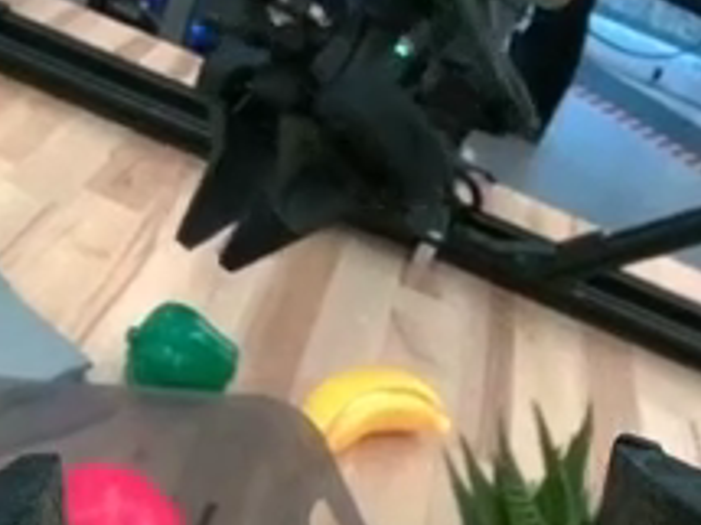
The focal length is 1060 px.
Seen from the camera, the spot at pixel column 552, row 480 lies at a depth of 42 centimeters.
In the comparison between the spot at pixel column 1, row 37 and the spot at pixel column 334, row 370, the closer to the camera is the spot at pixel column 334, row 370.
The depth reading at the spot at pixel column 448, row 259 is 80 centimeters.
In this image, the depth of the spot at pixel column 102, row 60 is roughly 82 centimeters.
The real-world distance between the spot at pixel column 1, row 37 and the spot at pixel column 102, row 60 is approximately 8 centimeters.
